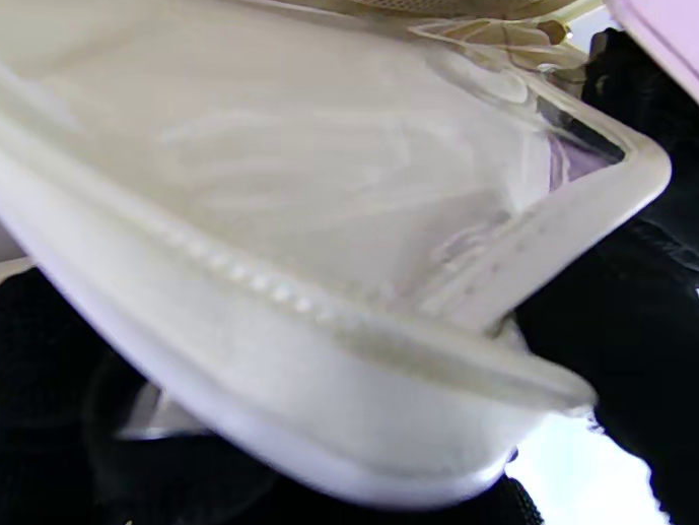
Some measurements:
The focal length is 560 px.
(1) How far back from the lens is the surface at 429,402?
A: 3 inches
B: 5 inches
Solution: A: 3 inches
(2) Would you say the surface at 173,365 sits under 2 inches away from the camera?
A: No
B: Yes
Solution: A: No
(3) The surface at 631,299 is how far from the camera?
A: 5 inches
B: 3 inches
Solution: B: 3 inches
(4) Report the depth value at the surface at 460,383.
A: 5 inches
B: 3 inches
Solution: B: 3 inches
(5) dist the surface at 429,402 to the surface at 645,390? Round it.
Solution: 1 inch
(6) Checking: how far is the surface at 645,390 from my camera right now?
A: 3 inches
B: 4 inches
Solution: A: 3 inches
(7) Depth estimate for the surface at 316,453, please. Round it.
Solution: 3 inches
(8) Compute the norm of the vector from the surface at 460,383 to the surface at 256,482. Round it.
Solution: 1 inch
